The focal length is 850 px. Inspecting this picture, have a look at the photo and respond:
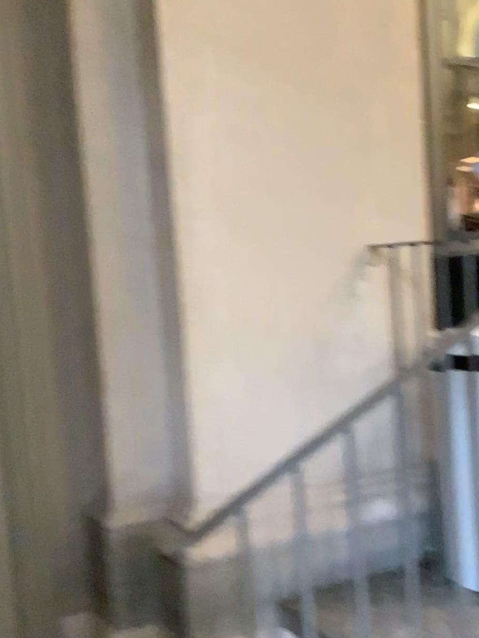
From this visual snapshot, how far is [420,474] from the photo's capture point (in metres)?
2.60

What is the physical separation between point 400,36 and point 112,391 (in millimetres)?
1418

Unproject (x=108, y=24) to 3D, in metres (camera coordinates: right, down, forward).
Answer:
(-0.37, -0.83, 2.43)

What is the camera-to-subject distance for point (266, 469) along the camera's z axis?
249 cm

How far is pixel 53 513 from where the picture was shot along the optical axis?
2.56 meters

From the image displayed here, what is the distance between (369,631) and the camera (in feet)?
7.00

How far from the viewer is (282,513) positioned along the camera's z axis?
249cm

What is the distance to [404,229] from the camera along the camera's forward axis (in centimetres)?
276

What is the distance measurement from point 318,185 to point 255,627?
4.24 ft

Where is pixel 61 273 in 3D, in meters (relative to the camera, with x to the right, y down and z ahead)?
(-0.53, -0.14, 2.58)

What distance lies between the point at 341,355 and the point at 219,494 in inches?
22.4

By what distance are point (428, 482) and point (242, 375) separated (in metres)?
0.68

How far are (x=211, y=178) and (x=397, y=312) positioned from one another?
30.8 inches

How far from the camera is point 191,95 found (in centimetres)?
236

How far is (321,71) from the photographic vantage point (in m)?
2.55

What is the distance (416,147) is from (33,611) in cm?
185

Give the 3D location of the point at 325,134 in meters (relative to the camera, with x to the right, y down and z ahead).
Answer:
(0.26, -0.56, 2.56)

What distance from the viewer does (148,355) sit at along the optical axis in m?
2.46
